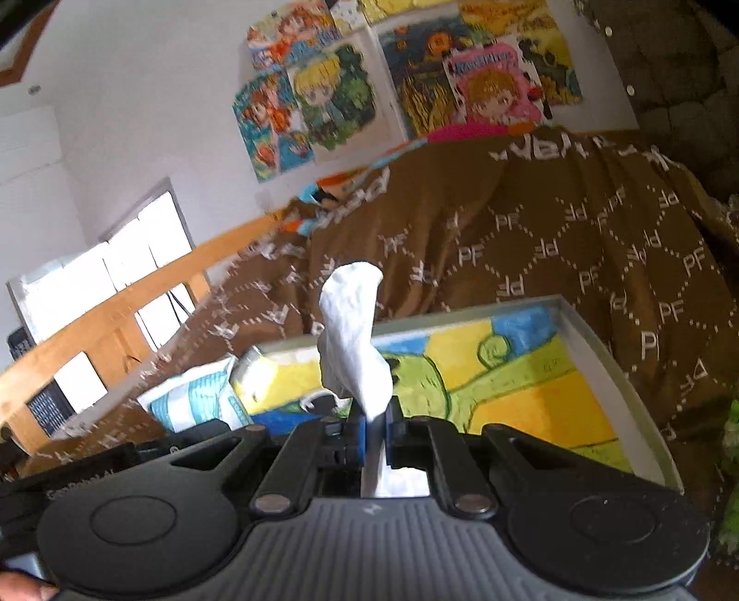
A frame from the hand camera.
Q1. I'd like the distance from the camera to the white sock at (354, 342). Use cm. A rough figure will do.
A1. Around 12 cm.

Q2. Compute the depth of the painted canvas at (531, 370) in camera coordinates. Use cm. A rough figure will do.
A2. Around 28 cm.

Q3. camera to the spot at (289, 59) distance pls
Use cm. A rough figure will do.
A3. Around 82 cm.

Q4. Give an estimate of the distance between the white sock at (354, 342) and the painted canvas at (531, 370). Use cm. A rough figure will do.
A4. Around 22 cm.

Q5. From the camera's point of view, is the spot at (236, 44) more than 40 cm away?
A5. Yep.

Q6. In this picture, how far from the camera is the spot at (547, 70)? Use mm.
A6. Around 628 mm.

